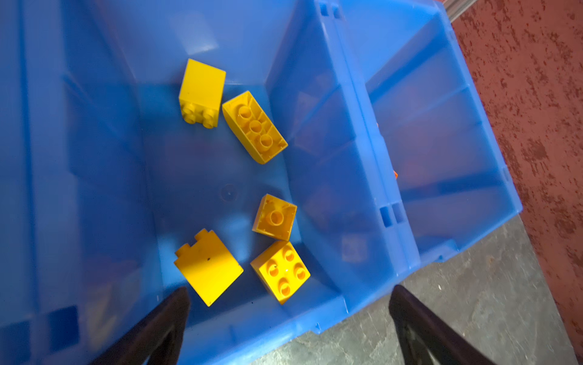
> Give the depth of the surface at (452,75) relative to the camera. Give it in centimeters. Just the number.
20.3
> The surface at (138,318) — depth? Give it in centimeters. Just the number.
10.9
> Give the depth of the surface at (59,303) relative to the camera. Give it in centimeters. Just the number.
6.6
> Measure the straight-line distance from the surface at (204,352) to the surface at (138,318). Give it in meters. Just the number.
0.048
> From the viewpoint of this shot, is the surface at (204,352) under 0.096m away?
no
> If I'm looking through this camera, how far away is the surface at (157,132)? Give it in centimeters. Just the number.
18.4
